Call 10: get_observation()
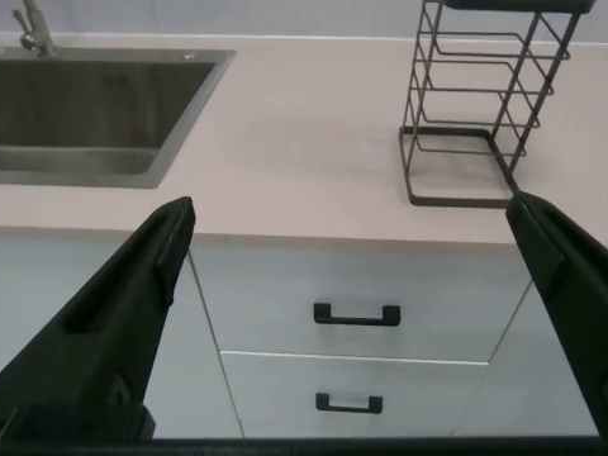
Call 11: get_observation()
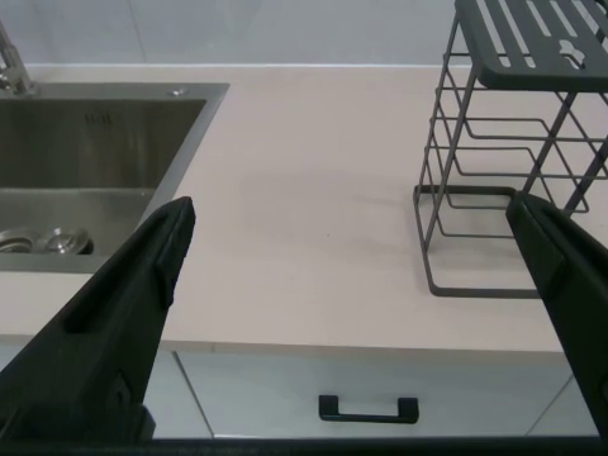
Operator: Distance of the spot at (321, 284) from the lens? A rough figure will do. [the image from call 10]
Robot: It's about 43 cm away.
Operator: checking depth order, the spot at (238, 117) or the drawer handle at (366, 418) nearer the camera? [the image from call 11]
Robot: The drawer handle at (366, 418), by the look of it.
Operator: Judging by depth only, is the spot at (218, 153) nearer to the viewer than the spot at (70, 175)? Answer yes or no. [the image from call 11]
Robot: yes
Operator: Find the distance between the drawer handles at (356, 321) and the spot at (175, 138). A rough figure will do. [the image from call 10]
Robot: Around 31 cm, point to point.
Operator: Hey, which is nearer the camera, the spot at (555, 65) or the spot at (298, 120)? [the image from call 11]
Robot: That would be the spot at (555, 65).
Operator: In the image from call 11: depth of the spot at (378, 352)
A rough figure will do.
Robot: About 32 cm.
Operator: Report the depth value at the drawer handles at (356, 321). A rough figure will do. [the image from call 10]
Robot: Approximately 46 cm.
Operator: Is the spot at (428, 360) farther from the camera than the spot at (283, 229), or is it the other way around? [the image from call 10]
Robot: My answer is the spot at (428, 360).
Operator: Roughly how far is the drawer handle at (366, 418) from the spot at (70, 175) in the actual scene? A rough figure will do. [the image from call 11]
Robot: About 65 cm apart.
